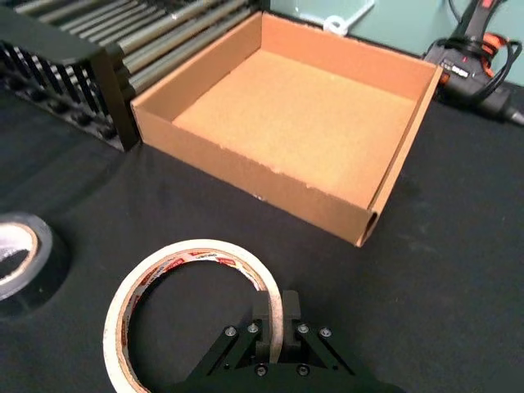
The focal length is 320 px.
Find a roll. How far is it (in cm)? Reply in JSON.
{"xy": [29, 282], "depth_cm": 17.4}
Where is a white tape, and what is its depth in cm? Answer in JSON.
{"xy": [177, 254], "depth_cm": 19.2}
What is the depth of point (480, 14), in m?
0.295
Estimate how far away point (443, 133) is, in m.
0.296
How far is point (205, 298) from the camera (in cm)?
19.4
